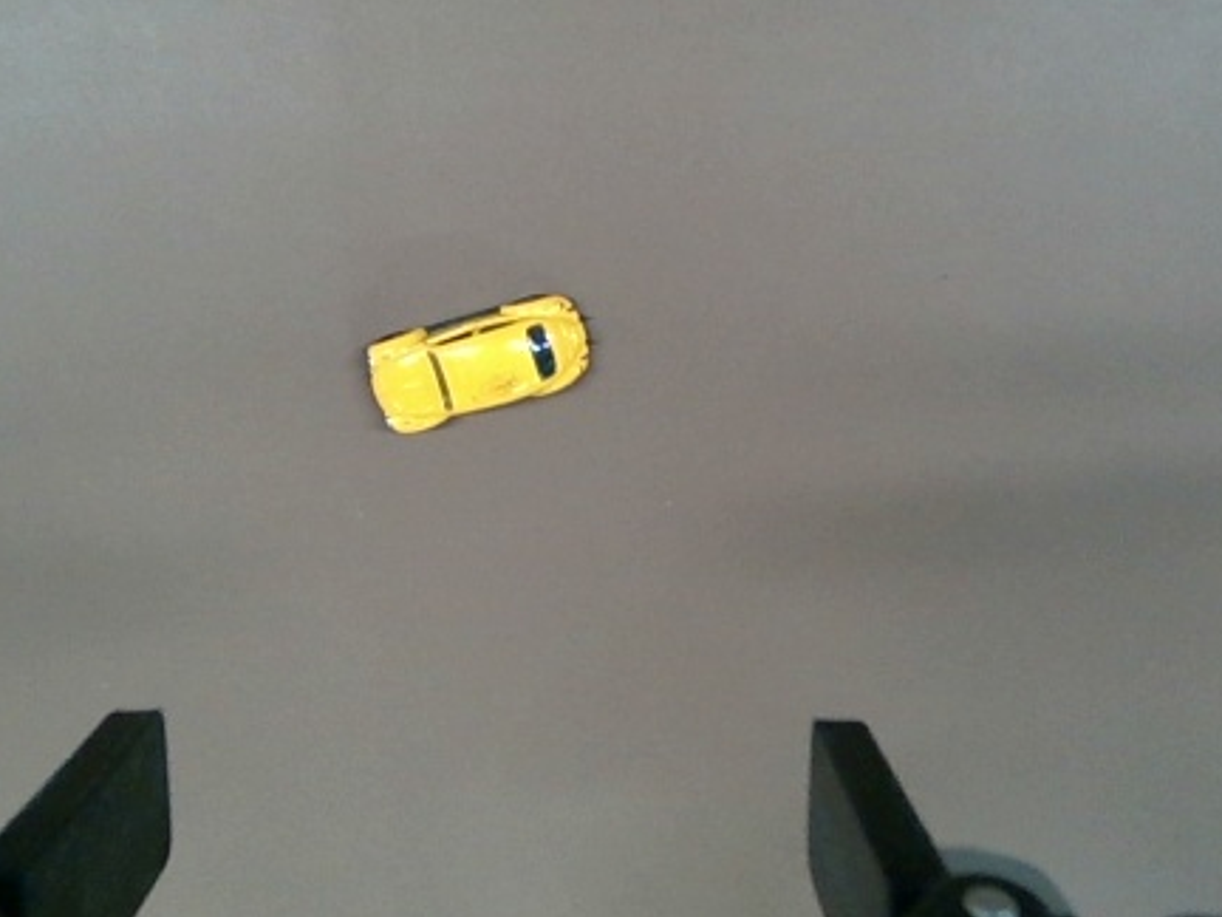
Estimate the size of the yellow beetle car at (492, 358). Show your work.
Actual span ≈ 10.5 cm
Edges: (373, 393), (586, 332)
Span in the image = √((586 − 373)² + (393 − 332)²) = 222 px
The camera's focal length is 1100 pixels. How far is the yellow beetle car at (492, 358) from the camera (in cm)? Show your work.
Distance from the camera = focal length × actual span ÷ span in the image = 1100 × 10.5 ÷ 222 = 52.0 cm
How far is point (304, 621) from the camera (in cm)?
57.4
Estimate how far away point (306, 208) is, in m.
0.53
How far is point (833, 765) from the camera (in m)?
0.14
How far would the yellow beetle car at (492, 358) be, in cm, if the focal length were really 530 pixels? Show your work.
Distance from the camera = focal length × actual span ÷ span in the image = 530 × 10.5 ÷ 222 = 25.1 cm
